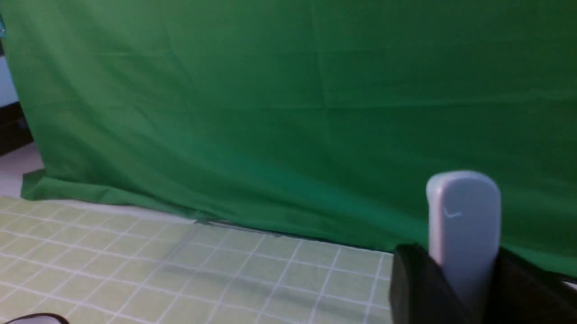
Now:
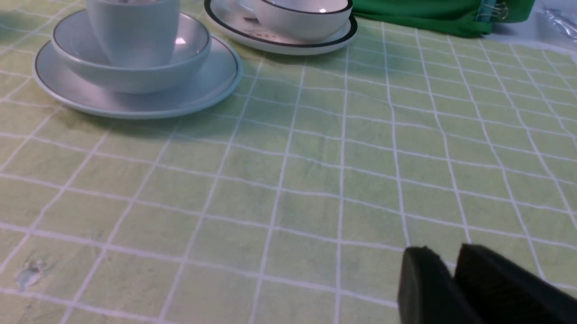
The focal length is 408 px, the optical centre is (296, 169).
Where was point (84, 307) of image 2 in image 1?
out of view
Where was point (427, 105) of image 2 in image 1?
out of view
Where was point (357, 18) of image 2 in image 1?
out of view
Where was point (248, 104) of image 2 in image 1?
out of view
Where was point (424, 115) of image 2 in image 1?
out of view
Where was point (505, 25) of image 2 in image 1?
out of view
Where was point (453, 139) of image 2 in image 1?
out of view
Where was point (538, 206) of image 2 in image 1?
out of view
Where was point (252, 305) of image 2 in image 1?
out of view
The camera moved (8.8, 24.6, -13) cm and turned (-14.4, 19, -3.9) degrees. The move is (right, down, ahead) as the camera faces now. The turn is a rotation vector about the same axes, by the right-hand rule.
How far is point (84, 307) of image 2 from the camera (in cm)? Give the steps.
In image 1: out of view, so can't triangulate
Depth ≈ 22.3 cm
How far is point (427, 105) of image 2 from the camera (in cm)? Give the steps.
In image 1: out of view, so can't triangulate
Depth ≈ 44.3 cm
